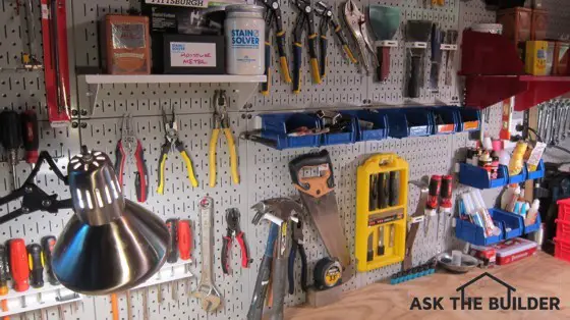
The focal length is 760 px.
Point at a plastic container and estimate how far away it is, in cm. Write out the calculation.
Pixel: (244, 39)
Endpoints: (243, 4), (246, 74)
Size in the image = sqrt((246 - 243)**2 + (74 - 4)**2) = 70 px
Actual size ~ 16.6 cm
Depth = focal length * actual size / size in the image = 760 * 16.6 / 70 = 180.2 cm
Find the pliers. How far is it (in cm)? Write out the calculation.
Pixel: (216, 132)
Endpoints: (215, 185), (220, 90)
Size in the image = sqrt((220 - 215)**2 + (185 - 90)**2) = 95 px
Actual size ~ 24.5 cm
Depth = focal length * actual size / size in the image = 760 * 24.5 / 95 = 196.0 cm
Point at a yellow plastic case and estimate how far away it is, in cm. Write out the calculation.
Pixel: (381, 214)
Endpoints: (377, 268), (384, 154)
Size in the image = sqrt((384 - 377)**2 + (268 - 154)**2) = 114 px
Actual size ~ 34.3 cm
Depth = focal length * actual size / size in the image = 760 * 34.3 / 114 = 228.7 cm
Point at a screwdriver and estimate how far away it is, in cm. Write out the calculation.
Pixel: (173, 249)
Endpoints: (172, 219), (174, 299)
Size in the image = sqrt((174 - 172)**2 + (299 - 219)**2) = 80 px
Actual size ~ 20.1 cm
Depth = focal length * actual size / size in the image = 760 * 20.1 / 80 = 191.0 cm
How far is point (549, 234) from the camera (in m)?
2.634
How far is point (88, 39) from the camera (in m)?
1.753
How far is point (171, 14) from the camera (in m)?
1.750
